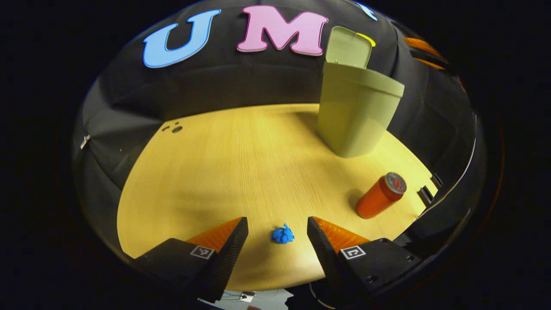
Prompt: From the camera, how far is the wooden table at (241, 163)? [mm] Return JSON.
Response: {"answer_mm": 330}

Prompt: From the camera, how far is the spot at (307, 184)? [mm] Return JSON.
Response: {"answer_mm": 290}

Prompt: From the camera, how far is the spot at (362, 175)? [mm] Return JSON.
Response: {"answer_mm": 312}

